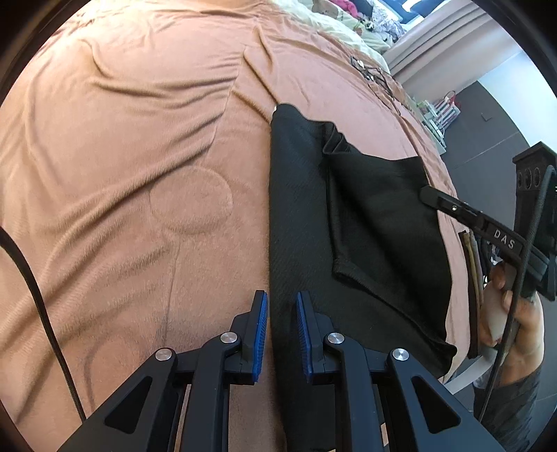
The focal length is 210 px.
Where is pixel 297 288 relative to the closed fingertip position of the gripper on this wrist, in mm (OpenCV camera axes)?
(12, -3, 5)

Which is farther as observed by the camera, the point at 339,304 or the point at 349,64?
the point at 349,64

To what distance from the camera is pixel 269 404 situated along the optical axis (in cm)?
10.8

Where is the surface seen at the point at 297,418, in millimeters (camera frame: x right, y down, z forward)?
(12, 120, 105)

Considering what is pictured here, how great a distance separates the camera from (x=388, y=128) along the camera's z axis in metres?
0.40

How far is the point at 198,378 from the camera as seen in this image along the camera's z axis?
0.05 metres

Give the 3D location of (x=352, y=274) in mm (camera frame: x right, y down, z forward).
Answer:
(57, 27, 157)

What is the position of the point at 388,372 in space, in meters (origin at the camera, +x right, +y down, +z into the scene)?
(0.039, 0.048, 0.058)

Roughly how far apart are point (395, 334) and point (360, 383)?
0.477 ft

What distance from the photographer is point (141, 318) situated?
0.305ft

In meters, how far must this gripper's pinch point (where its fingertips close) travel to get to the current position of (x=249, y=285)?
0.02

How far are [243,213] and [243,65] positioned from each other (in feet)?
0.79

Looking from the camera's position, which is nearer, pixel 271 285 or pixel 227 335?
pixel 227 335

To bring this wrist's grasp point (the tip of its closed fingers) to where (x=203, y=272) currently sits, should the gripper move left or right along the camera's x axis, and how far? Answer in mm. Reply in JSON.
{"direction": "left", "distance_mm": 45}

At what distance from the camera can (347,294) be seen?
0.503 feet

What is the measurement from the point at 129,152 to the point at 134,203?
0.144 feet

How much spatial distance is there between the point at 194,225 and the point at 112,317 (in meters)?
0.08

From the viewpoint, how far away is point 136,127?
0.12m

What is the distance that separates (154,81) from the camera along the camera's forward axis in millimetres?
136

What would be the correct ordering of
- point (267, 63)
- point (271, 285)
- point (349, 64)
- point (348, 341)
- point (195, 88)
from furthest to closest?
point (349, 64) → point (267, 63) → point (195, 88) → point (271, 285) → point (348, 341)

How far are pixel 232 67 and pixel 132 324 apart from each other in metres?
0.30

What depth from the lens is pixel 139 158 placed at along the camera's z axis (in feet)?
0.38

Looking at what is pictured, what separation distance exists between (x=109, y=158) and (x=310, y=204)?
157 mm

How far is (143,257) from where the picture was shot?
4.06 inches

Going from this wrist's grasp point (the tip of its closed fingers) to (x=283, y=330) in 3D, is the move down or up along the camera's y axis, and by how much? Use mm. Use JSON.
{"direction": "down", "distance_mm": 22}

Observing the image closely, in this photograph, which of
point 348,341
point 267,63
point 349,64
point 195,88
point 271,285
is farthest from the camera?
point 349,64

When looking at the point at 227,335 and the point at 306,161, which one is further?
the point at 306,161
